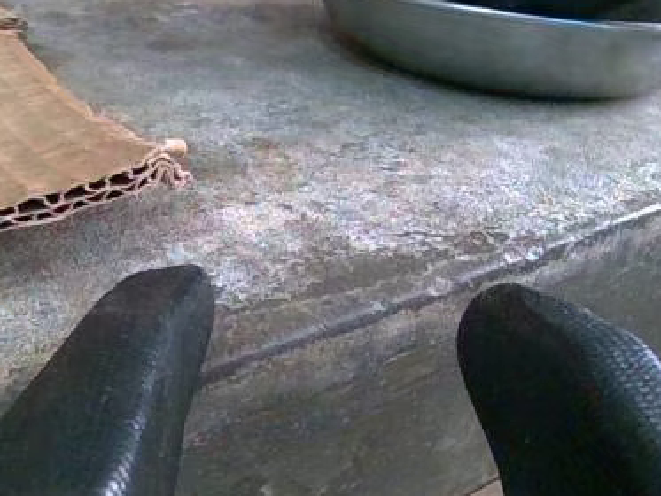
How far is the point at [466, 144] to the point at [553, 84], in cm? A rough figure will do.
~5 centimetres.
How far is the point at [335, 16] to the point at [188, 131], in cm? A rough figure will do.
~10 centimetres.
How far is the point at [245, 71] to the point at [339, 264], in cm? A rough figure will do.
~12 centimetres.
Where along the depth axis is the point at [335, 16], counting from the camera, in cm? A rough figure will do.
~27 centimetres.
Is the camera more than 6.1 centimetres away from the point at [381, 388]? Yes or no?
Yes.
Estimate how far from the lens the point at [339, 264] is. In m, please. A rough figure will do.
~0.14 metres.
